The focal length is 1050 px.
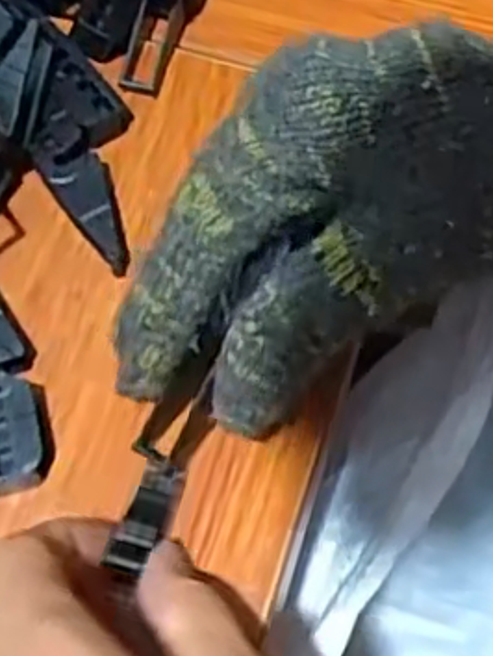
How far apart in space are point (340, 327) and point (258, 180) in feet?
0.133

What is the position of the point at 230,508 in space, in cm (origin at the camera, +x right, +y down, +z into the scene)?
(-0.3, 4.6, 28.4)

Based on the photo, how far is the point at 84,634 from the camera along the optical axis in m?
0.208

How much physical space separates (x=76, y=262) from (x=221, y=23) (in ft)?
0.334

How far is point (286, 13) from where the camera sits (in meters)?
0.354

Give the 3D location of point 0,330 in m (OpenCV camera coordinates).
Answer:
(-0.065, 0.000, 0.291)

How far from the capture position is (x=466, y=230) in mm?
241

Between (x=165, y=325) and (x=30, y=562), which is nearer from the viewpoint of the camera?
(x=30, y=562)

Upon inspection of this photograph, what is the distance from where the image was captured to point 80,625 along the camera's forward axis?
0.210 m

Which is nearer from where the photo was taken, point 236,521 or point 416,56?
point 416,56

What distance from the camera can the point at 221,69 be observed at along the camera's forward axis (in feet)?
1.109

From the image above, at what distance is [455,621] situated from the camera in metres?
0.496

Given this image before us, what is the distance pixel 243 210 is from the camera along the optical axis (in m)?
0.248

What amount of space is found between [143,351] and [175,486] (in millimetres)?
37

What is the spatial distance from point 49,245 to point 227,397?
0.287ft

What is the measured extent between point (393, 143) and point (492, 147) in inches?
0.91

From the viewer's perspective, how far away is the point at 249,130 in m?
0.247

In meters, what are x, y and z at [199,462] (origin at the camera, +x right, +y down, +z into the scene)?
(-0.012, 0.034, 0.288)

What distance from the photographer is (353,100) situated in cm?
23.9
